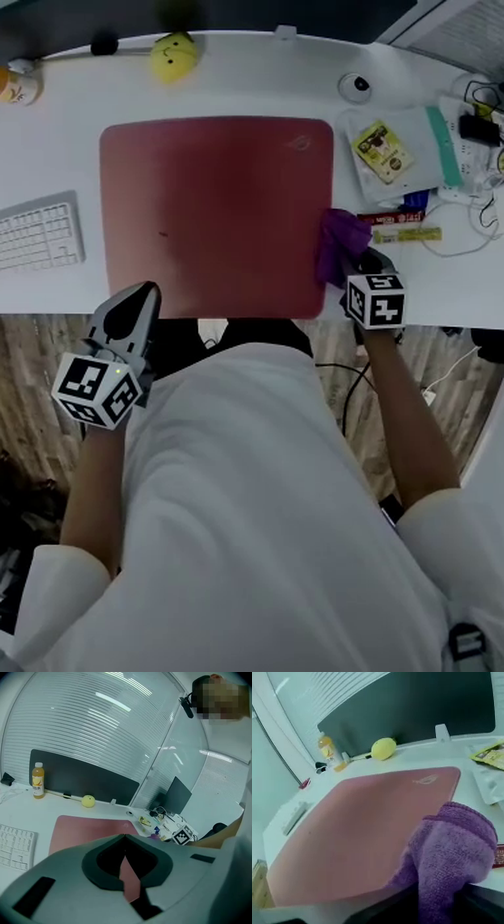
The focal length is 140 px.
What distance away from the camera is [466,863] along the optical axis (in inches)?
2.59

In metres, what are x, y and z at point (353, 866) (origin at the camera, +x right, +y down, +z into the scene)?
(-0.040, 0.094, 0.192)

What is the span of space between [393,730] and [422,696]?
0.166m

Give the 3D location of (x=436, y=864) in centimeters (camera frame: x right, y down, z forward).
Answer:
(3.4, 4.2, 7.4)

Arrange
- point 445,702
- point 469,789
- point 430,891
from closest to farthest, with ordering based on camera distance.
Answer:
point 430,891 → point 469,789 → point 445,702

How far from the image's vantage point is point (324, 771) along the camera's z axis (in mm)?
981

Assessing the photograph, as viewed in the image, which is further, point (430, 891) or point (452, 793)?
point (452, 793)

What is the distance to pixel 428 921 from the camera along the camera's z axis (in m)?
0.064

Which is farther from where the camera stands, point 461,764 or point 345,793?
point 345,793

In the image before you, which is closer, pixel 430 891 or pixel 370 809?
pixel 430 891

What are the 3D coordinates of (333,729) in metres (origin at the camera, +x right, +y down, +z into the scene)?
(-0.234, -0.329, 0.696)

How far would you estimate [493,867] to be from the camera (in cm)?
8.3

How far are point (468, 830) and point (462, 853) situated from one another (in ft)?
0.058

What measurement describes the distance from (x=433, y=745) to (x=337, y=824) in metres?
0.346

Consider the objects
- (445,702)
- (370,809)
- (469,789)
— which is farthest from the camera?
(445,702)

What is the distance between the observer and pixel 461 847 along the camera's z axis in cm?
7.2

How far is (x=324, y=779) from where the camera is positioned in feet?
2.541

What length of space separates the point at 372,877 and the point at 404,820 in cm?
9.2

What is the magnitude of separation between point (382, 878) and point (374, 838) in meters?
0.069

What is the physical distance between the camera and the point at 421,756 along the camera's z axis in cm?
37.4

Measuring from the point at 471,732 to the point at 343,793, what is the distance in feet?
1.351

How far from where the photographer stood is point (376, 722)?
1.686ft

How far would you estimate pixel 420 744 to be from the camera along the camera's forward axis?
46.0 cm
